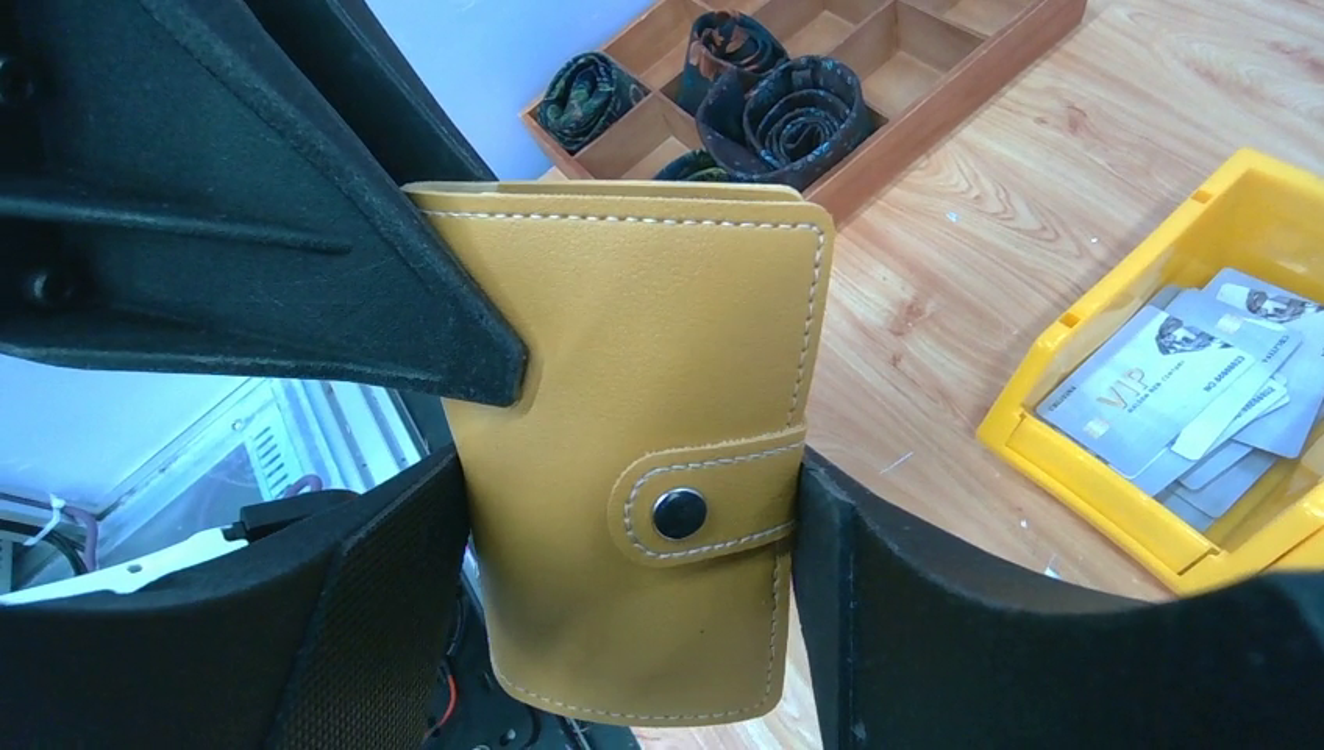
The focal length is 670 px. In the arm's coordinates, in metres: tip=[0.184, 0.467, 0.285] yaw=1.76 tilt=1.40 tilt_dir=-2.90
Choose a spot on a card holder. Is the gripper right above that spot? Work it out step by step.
Card holder: at (654, 282)
Spot straight below the gripper: (629, 459)
Gap right in the image ≈ 0.023 m
Gap up in the image ≈ 0.004 m
Image right, in the arm's axes = (cos(yaw), sin(yaw)) = (cos(1.76), sin(1.76)) = (-0.188, 0.982)
Image up, in the arm's axes = (-sin(yaw), cos(yaw)) = (-0.982, -0.188)
Move = gap right × image right + gap up × image up = 0.023 × (-0.188, 0.982) + 0.004 × (-0.982, -0.188) = (-0.008, 0.022) m
New position = tip + move = (0.184, 0.467) + (-0.008, 0.022) = (0.176, 0.489) m
Length of the move = √((-0.008)² + 0.022²) = 0.023 m
Lined up (within 0.02 m)? 0.023 ≥ 0.02, so no
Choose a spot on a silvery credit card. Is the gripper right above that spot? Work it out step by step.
Silvery credit card: at (1165, 366)
Spot straight below the gripper: (629, 459)
Gap right in the image ≈ 0.201 m
Gap up in the image ≈ 0.113 m
Image right, in the arm's axes = (cos(yaw), sin(yaw)) = (cos(1.76), sin(1.76)) = (-0.188, 0.982)
Image up, in the arm's axes = (-sin(yaw), cos(yaw)) = (-0.982, -0.188)
Move = gap right × image right + gap up × image up = 0.201 × (-0.188, 0.982) + 0.113 × (-0.982, -0.188) = (-0.149, 0.176) m
New position = tip + move = (0.184, 0.467) + (-0.149, 0.176) = (0.035, 0.643) m
Length of the move = √((-0.149)² + 0.176²) = 0.231 m
Lined up (within 0.02 m)? 0.231 ≥ 0.02, so no
